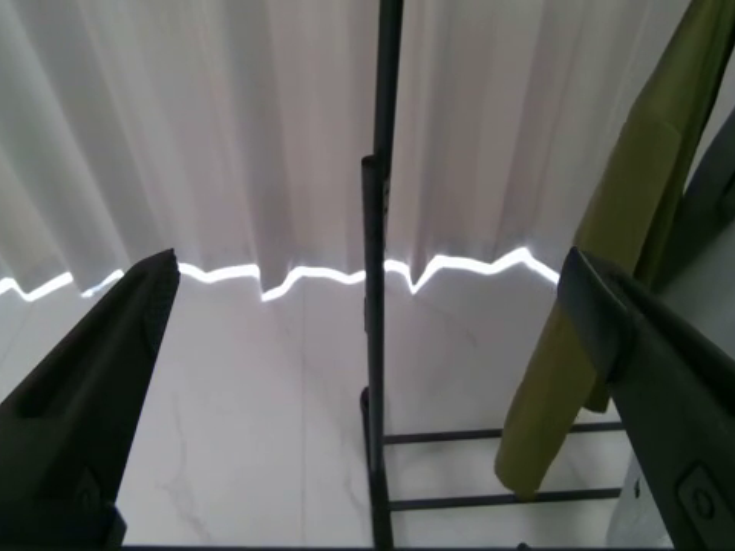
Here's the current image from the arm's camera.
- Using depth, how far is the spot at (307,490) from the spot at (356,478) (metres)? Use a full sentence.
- The distance separating the spot at (307,490) and the spot at (356,478) is roughly 0.070 meters.
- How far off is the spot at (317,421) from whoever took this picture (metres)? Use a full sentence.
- The scene depth at the spot at (317,421) is 0.742 meters.
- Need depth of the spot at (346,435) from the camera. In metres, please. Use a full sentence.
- Looking through the camera, the spot at (346,435) is about 0.729 meters away.
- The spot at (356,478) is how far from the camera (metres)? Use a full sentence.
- Relative to the camera, the spot at (356,478) sits at a depth of 0.687 meters.
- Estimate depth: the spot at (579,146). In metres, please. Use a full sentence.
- The distance from the camera to the spot at (579,146) is 0.754 meters.
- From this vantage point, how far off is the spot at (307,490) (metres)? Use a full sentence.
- From where the picture was taken, the spot at (307,490) is about 0.671 meters away.
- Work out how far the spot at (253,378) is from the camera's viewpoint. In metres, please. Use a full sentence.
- The spot at (253,378) appears at a camera distance of 0.787 meters.
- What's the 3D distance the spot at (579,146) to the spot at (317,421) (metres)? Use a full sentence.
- A string stretched from the spot at (579,146) to the spot at (317,421) would measure 0.565 meters.
